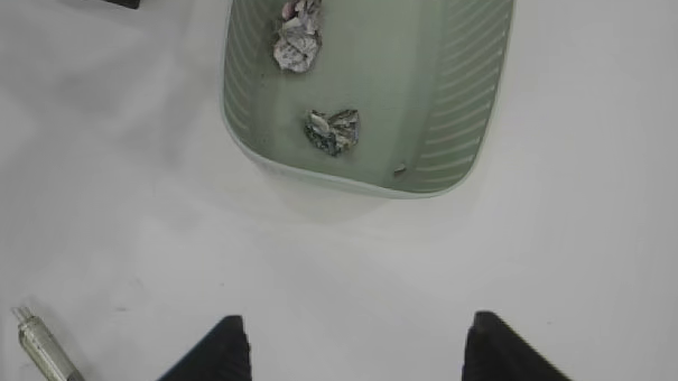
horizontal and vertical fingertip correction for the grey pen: 189 millimetres to the left / 136 millimetres down
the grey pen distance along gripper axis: 179 millimetres
